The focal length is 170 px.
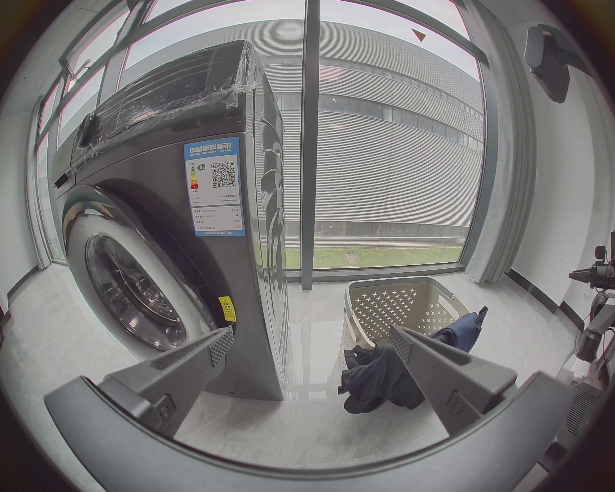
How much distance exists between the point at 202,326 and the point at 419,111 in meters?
1.398

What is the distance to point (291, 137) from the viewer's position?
2.465ft

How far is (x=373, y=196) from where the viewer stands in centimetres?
96.1

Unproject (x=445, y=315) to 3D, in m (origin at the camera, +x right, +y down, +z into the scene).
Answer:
(0.478, 0.241, 0.447)

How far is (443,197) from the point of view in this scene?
0.987m

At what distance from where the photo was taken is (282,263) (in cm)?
48.2

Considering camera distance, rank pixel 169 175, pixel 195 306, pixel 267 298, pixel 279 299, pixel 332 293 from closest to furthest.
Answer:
pixel 169 175
pixel 195 306
pixel 267 298
pixel 279 299
pixel 332 293

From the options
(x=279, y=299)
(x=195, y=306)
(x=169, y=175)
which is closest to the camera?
(x=169, y=175)

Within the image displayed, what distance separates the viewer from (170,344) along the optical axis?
285 millimetres

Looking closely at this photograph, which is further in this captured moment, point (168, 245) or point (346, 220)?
point (346, 220)

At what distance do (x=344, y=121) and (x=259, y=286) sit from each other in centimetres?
96.6

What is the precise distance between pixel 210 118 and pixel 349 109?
940 millimetres

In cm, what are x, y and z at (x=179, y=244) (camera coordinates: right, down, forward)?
(-16.7, -0.2, 18.6)

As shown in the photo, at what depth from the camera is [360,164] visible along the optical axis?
88.1cm

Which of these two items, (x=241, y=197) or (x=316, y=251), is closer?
(x=241, y=197)

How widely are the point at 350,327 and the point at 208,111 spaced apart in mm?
505

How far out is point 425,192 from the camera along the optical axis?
0.965m

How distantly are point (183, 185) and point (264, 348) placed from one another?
0.296 meters

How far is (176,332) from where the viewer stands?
0.285m

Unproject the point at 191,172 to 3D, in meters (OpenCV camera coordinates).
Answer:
(-0.128, -0.081, 0.152)

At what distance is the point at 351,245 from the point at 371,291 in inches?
22.68

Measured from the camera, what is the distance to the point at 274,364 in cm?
31.2

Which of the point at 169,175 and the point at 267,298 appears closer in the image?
the point at 169,175
